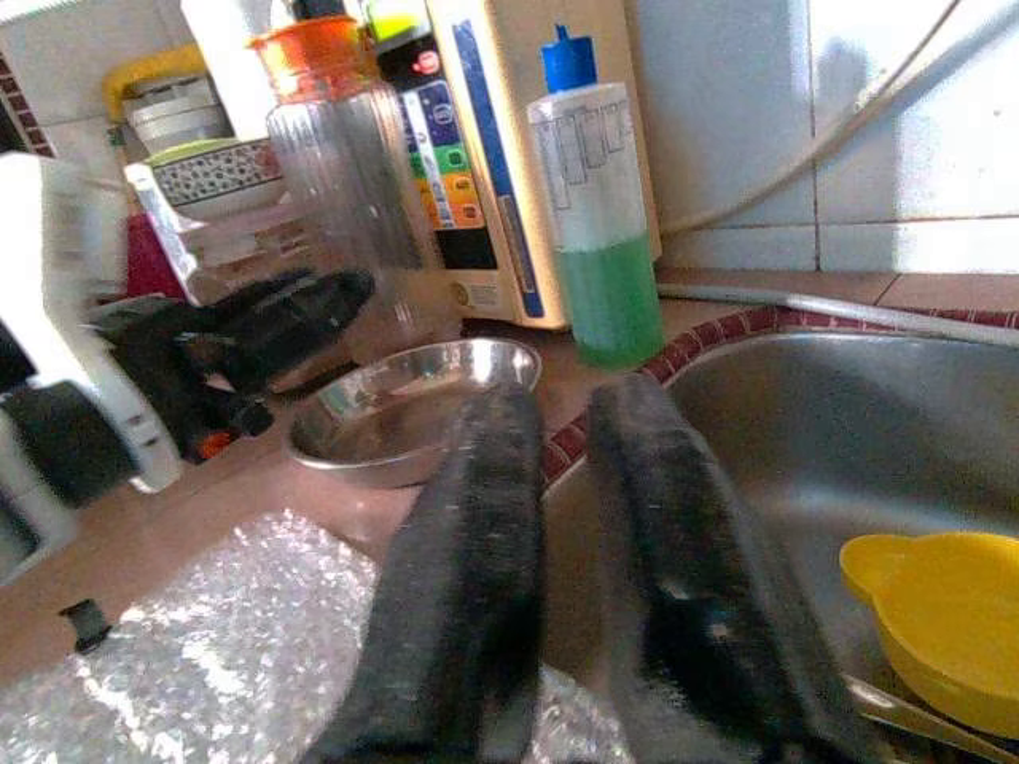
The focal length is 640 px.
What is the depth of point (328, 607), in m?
0.25
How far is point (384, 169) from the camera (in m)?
0.45
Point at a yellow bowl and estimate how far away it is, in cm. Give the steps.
Location: (938, 613)
Opposite edges: (929, 535), (929, 705)
Size in the image = 705 - 535 = 170 px
Real size: about 8.8 cm
Depth = focal length * real size / size in the image = 640 * 8.8 / 170 = 33.1 cm
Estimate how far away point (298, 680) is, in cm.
22.3
